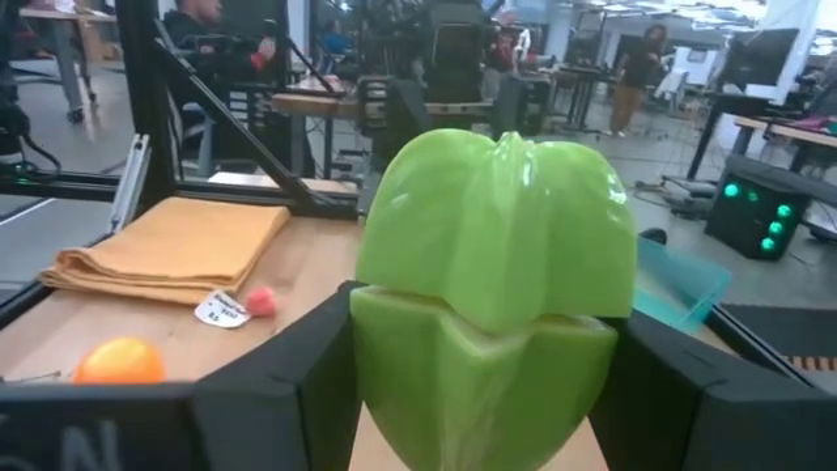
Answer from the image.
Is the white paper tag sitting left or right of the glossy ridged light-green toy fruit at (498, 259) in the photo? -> left
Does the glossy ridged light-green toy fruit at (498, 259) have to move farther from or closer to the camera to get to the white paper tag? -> farther
